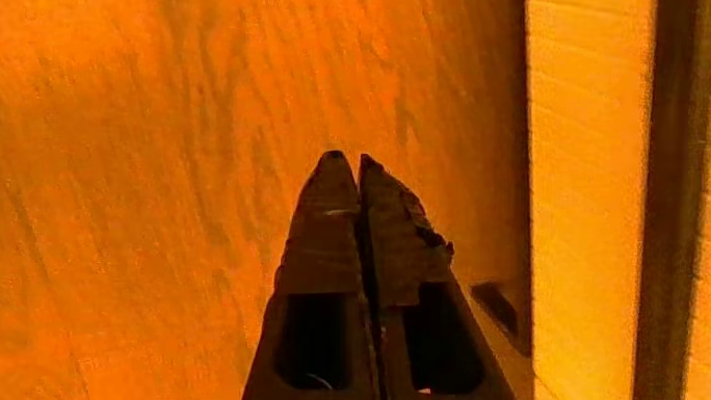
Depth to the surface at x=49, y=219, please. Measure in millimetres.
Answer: approximately 496 millimetres
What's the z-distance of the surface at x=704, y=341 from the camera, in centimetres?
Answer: approximately 32.0 centimetres
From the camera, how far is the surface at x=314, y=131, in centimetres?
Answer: approximately 53.1 centimetres
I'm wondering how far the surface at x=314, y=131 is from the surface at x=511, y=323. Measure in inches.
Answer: approximately 9.0 inches
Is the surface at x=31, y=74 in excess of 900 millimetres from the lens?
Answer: no
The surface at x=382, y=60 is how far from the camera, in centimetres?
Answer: approximately 52.6 centimetres
